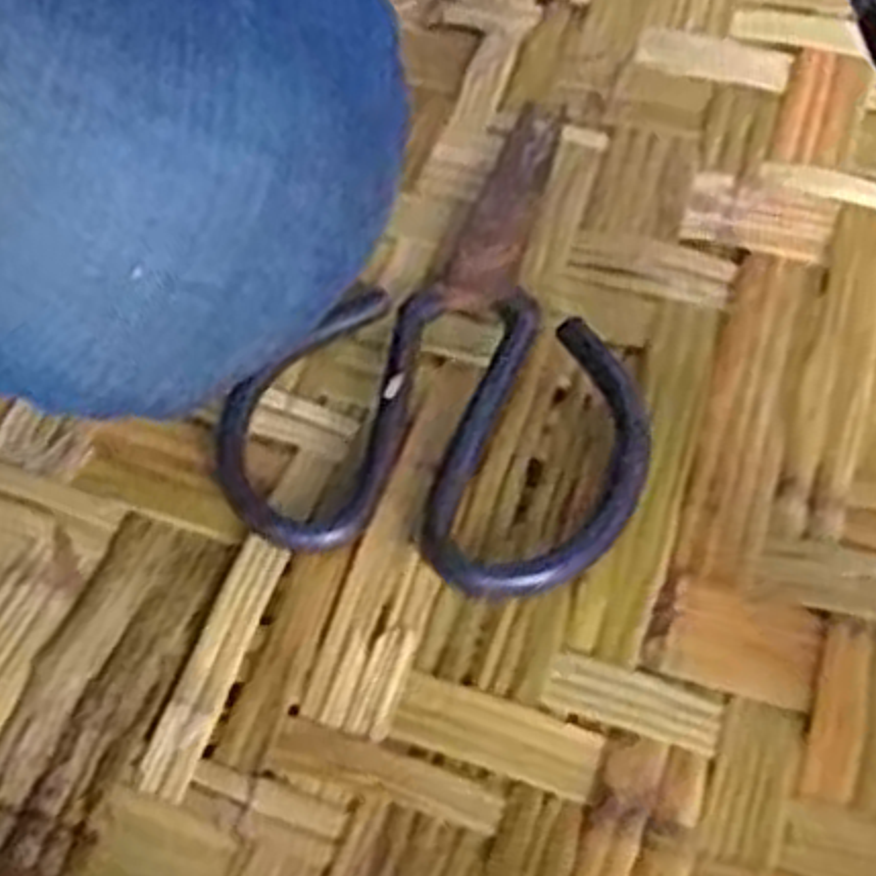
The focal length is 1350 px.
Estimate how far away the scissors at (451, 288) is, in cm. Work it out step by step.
Edges: (215, 455), (561, 121)
True size across the view ≈ 13.2 cm
Size in the image = √((561 - 215)² + (455 - 121)²) = 481 px
Depth = focal length × true size / size in the image = 1350 × 13.2 / 481 = 37.0 cm
